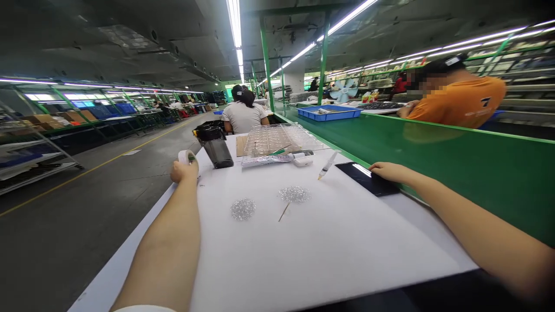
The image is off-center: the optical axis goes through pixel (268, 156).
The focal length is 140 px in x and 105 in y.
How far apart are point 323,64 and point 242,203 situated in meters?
1.980

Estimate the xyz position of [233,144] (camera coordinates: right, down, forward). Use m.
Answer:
(-0.188, -0.090, 0.745)

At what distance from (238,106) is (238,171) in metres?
1.131

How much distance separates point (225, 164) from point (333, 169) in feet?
1.209

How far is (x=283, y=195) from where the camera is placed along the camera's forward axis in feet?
1.031

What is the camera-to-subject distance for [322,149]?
0.564m

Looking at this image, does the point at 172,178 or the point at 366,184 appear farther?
the point at 172,178

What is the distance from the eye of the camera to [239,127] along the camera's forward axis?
1384mm

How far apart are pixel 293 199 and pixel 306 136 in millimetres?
480

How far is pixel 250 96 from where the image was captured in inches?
50.61

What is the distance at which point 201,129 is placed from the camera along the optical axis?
0.414 m

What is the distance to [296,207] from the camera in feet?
0.919

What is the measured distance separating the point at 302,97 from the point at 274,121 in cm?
139.6

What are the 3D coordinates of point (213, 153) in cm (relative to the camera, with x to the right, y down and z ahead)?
(-18.8, -1.4, 46.9)

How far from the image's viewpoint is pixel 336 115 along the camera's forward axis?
1.059 m

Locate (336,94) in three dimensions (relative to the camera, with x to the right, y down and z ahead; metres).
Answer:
(0.920, -1.107, 1.838)

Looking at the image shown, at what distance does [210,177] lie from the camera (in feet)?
1.409

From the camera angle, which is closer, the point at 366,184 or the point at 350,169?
the point at 366,184

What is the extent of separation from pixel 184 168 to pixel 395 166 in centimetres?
54.0

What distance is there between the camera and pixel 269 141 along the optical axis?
0.658 metres
